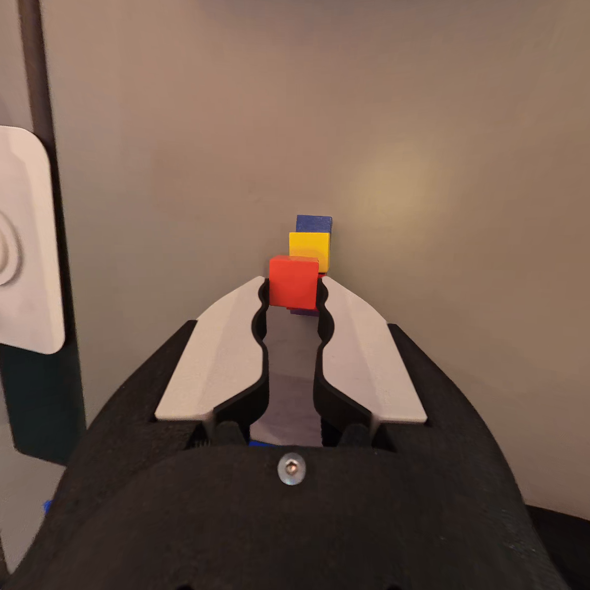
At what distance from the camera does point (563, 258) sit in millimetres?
177

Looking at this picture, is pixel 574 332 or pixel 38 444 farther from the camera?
pixel 38 444

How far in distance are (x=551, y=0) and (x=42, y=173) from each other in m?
0.40

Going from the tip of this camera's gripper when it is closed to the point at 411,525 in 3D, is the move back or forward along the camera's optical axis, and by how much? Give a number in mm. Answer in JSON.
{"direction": "back", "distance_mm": 102}

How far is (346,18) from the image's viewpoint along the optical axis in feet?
0.55

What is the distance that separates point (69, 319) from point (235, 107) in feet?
0.90

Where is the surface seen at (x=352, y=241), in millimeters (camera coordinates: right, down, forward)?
(46, -43, 200)

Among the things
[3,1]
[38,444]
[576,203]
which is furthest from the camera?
[38,444]

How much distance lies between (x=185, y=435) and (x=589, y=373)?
28.7 centimetres

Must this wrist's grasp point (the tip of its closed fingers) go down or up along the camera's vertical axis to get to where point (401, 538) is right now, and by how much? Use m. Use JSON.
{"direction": "down", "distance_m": 0.048}

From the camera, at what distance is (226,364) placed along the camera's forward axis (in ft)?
0.25

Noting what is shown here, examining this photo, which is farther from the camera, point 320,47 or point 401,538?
point 320,47

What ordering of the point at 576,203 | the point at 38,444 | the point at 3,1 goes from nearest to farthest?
the point at 576,203 → the point at 3,1 → the point at 38,444

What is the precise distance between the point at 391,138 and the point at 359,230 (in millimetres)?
67

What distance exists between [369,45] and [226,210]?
0.15 m

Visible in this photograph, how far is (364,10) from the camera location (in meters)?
0.17

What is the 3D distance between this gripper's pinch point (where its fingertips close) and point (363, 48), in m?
0.17

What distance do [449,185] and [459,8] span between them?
10.5 cm

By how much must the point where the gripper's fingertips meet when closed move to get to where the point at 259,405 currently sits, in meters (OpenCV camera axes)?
(-0.010, 0.041, -0.070)

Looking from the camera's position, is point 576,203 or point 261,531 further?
point 576,203

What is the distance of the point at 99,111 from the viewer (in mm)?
212

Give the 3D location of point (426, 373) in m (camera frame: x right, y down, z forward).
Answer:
(0.040, 0.024, 0.075)

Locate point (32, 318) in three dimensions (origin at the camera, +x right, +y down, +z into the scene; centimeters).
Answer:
(-28.7, 2.5, 27.1)

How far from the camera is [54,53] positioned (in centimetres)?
20.8

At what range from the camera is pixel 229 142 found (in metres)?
0.20

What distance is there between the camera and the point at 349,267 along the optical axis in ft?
0.67

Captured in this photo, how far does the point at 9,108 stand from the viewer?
226 millimetres
